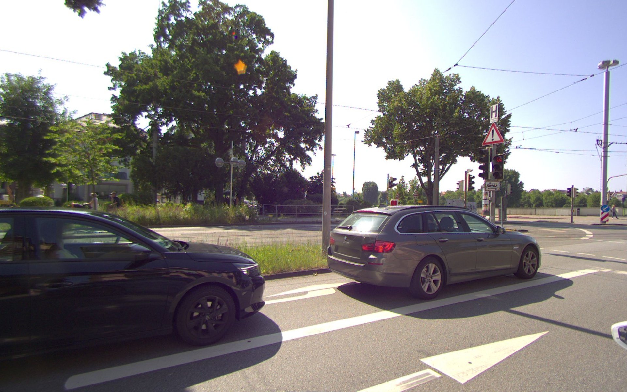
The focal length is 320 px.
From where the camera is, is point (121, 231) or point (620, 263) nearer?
point (121, 231)

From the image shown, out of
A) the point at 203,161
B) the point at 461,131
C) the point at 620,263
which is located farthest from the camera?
the point at 461,131

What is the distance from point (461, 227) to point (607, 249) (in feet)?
26.1

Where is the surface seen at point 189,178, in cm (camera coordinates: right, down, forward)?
(-929, -142, 2356)

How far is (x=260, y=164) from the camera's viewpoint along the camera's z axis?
143ft

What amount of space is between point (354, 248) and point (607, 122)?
1285 inches

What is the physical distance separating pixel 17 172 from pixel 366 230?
4120 centimetres

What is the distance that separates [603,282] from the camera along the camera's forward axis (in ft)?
20.1

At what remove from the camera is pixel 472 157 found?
35.6 m

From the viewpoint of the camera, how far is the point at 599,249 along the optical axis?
10.3m

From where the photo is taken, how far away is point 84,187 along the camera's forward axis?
61807 mm

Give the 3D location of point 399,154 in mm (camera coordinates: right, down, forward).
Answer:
(9464, -4815, 36267)

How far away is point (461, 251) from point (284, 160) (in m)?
40.7

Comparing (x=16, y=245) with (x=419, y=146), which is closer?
(x=16, y=245)

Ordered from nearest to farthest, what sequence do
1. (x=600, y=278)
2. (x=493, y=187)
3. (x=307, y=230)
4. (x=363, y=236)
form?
1. (x=363, y=236)
2. (x=600, y=278)
3. (x=493, y=187)
4. (x=307, y=230)

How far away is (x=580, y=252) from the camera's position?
9.63 m

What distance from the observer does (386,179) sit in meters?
23.0

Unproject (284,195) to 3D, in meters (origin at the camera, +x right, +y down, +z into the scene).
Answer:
(-3.13, -0.23, 32.52)

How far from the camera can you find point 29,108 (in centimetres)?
3469

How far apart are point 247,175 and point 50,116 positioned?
22.1 metres

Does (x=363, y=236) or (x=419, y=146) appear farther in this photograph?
(x=419, y=146)

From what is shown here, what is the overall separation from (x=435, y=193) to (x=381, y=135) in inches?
356

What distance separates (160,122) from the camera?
34617 mm
